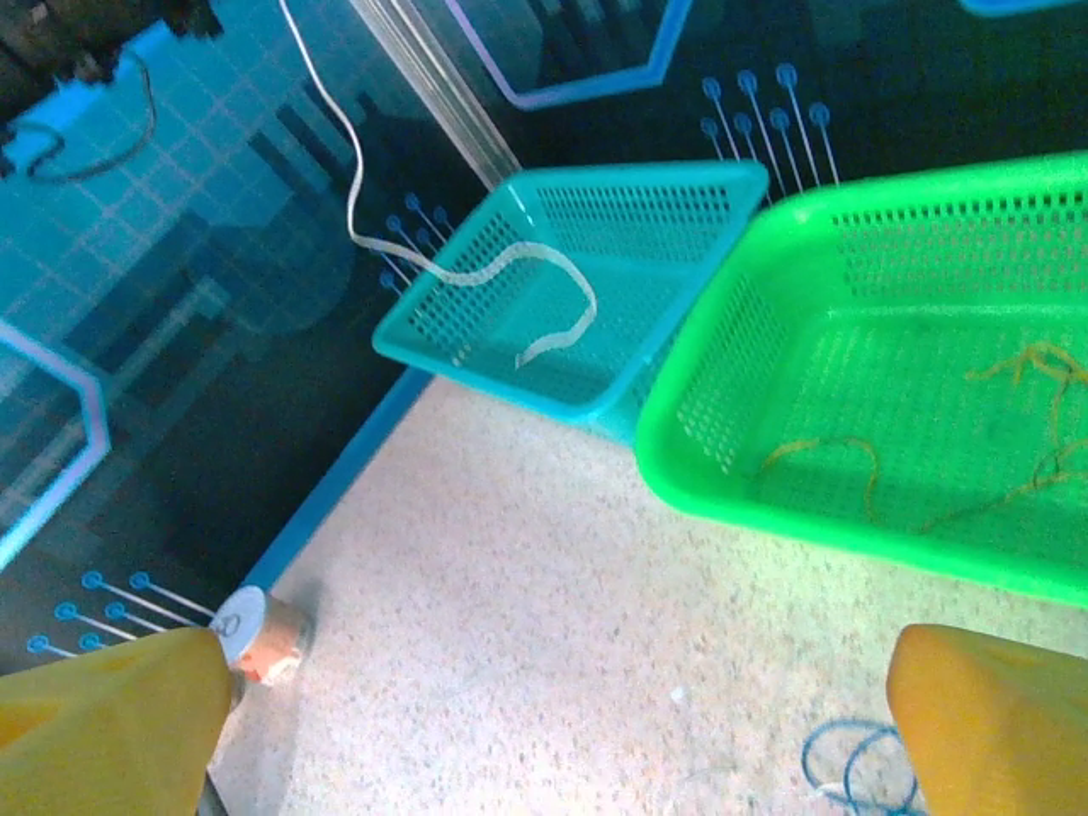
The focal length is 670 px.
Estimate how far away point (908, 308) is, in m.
0.483
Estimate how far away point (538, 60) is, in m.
0.688
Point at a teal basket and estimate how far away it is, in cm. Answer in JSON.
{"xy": [648, 230], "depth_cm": 65.3}
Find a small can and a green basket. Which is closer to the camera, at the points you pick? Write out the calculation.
Small can: at (262, 629), depth ≈ 58.3 cm
Green basket: at (840, 330), depth ≈ 51.0 cm
Depths: 51.0 < 58.3
Answer: green basket
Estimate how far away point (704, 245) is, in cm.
61.2
